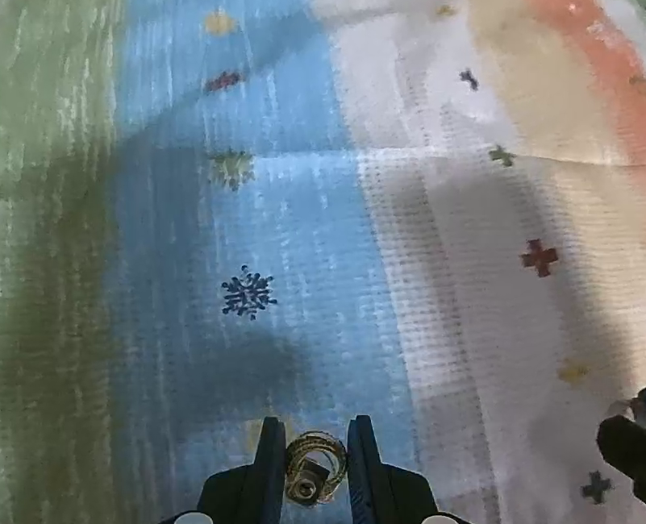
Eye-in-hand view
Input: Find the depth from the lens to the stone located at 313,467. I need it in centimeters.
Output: 11.4 cm.
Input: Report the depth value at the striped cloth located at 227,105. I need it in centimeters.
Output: 23.5 cm.
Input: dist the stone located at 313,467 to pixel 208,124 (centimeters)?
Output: 17.2 cm.
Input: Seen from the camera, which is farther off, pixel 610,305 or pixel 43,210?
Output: Pixel 610,305.
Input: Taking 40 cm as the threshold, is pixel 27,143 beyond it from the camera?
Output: No.
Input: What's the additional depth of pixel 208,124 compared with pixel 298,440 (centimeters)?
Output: 11.1 cm.
